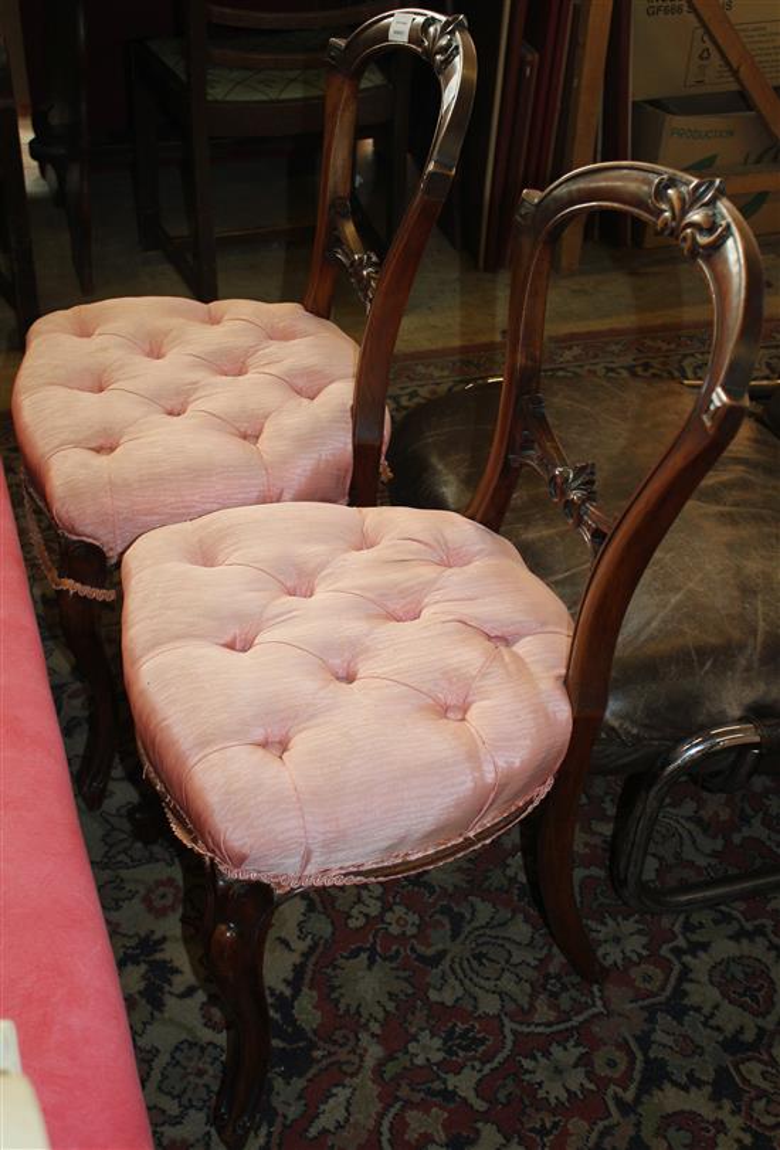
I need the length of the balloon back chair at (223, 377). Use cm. close to 90.0 centimetres
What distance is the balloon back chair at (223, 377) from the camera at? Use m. It's roughly 2.122 metres from the lens.
